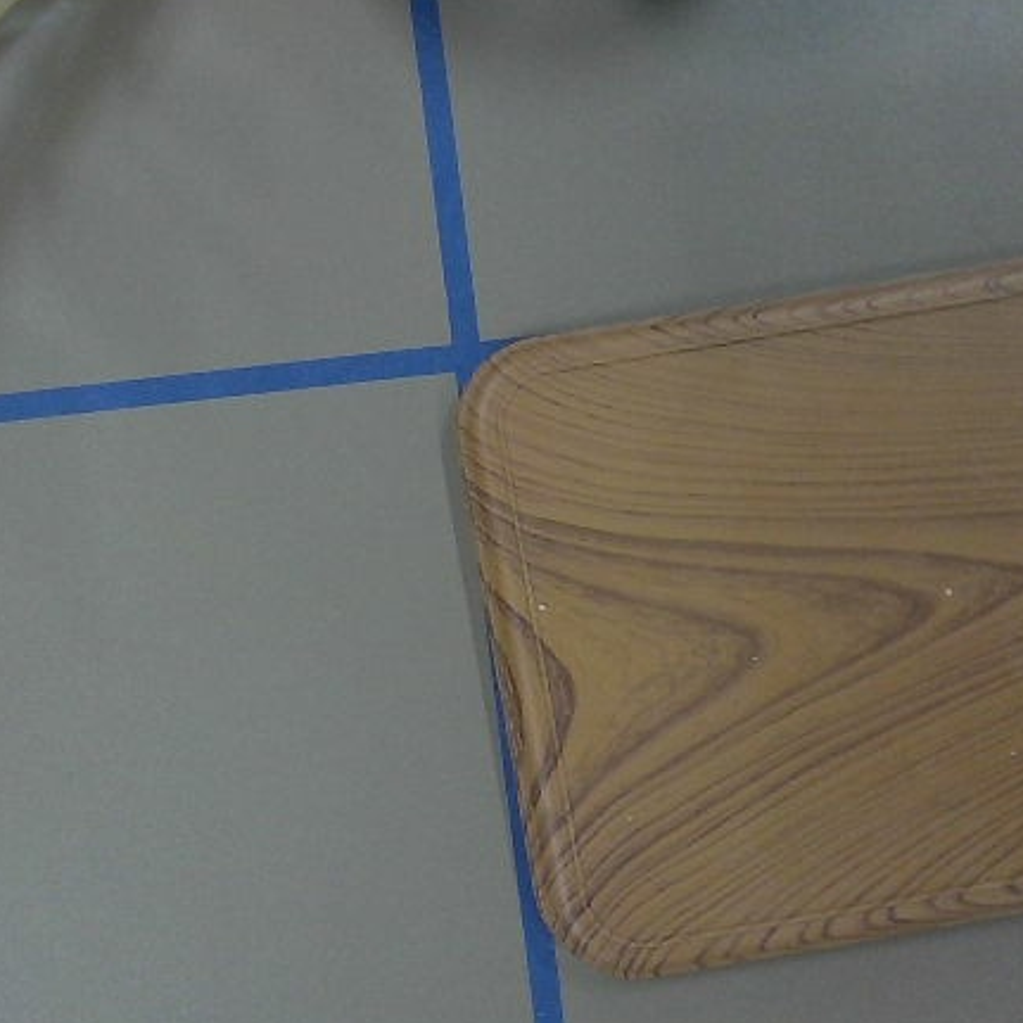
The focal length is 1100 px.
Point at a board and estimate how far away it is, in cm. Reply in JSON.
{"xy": [801, 544], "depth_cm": 37.2}
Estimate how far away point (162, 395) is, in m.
0.389
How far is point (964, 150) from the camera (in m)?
0.394
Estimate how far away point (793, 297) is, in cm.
38.2
